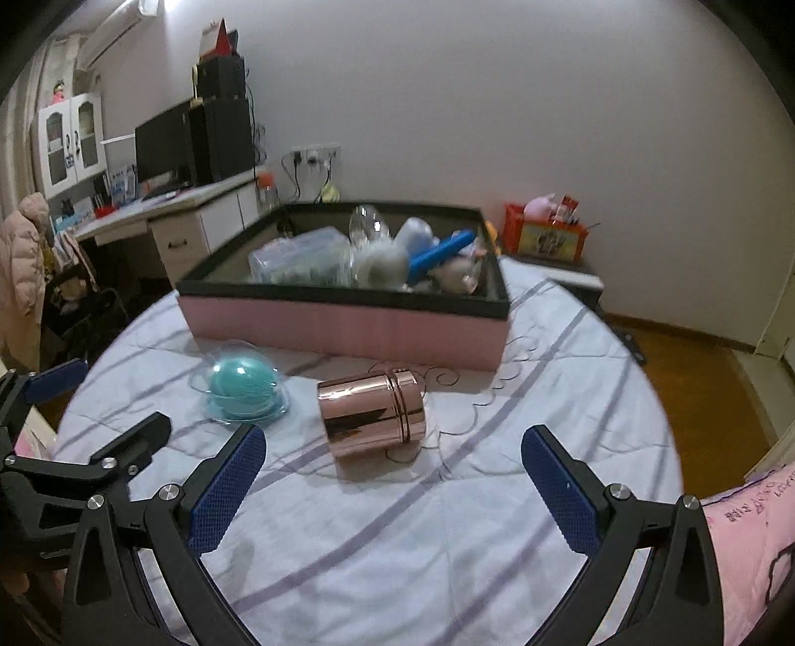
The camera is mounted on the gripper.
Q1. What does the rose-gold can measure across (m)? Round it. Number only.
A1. 0.05

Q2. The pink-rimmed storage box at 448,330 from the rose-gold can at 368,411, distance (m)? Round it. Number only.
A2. 0.08

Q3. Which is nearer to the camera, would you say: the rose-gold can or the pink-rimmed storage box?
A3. rose-gold can

